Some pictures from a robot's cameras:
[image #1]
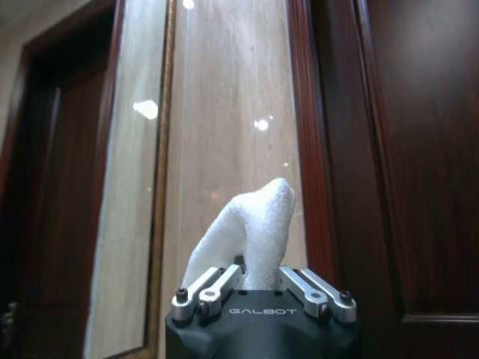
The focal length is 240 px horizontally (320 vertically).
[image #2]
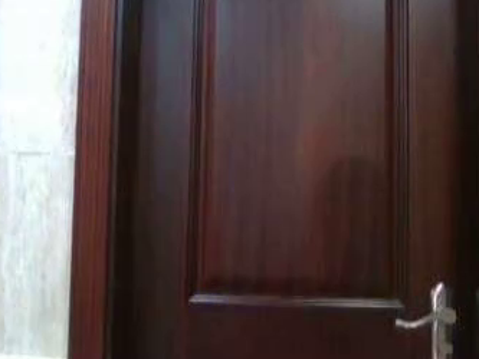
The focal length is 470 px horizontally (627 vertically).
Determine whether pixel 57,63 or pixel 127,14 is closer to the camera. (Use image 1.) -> Pixel 127,14
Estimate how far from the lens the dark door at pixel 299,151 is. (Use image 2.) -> 977 millimetres
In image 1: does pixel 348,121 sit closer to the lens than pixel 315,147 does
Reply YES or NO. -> NO
